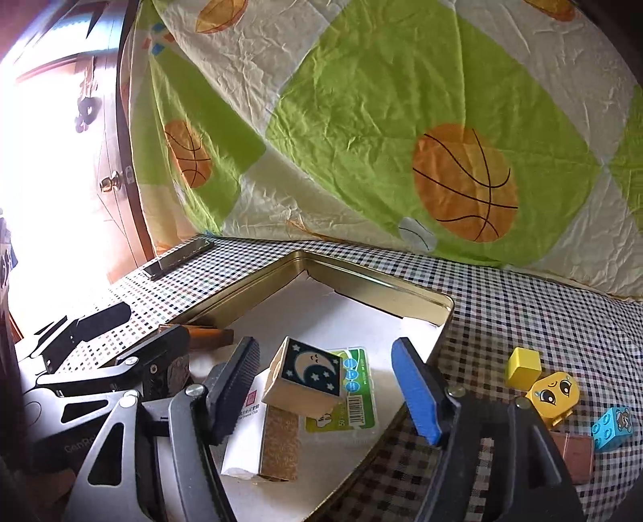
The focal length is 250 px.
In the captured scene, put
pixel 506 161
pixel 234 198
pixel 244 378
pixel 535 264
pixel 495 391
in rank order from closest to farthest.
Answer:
pixel 244 378, pixel 495 391, pixel 506 161, pixel 535 264, pixel 234 198

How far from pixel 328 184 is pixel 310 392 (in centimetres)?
31.7

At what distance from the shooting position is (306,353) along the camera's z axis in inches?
5.30

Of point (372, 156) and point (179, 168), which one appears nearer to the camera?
point (372, 156)

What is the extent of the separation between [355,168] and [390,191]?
0.194 feet

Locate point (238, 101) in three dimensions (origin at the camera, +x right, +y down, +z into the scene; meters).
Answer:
(-0.145, -0.298, 0.324)

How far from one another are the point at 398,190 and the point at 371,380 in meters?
0.25

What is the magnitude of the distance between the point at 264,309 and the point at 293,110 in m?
0.28

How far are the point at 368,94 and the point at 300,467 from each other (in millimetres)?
385

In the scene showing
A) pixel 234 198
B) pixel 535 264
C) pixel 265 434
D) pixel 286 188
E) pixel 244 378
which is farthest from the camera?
pixel 234 198

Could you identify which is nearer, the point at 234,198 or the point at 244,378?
the point at 244,378

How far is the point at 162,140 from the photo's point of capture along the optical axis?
1.371ft

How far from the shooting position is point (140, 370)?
0.09 metres

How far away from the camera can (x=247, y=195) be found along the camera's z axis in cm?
42.5

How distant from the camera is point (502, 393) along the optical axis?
154 millimetres

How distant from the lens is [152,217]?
0.53m

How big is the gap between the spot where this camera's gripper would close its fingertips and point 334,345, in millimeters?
100

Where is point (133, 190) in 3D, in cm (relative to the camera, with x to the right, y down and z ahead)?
(-54.4, -24.7, 51.7)

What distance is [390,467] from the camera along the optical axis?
0.12 m

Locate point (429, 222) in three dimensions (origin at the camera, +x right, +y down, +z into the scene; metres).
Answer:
(0.147, -0.077, 0.321)

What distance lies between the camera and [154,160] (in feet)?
1.52

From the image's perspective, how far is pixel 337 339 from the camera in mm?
231

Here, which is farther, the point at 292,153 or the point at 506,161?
the point at 292,153

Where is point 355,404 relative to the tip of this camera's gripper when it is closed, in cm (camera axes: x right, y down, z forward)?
(1.8, 4.5, 1.2)

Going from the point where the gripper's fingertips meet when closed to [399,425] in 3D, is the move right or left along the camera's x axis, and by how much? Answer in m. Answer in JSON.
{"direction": "right", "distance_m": 0.054}

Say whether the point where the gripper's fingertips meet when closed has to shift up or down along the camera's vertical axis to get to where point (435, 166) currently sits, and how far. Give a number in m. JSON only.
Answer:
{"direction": "up", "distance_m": 0.178}

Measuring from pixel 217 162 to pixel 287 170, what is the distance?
0.15 m
